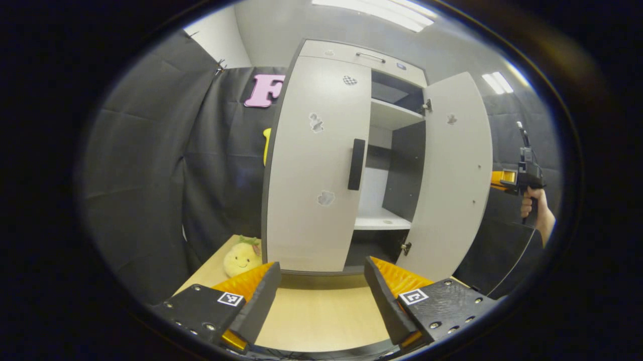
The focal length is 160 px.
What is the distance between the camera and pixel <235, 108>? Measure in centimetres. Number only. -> 80
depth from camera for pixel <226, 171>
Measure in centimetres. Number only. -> 82
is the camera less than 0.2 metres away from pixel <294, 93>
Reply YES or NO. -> NO
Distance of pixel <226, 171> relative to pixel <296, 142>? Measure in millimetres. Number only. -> 627
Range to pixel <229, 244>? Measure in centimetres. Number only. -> 75
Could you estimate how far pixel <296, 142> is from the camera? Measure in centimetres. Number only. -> 43
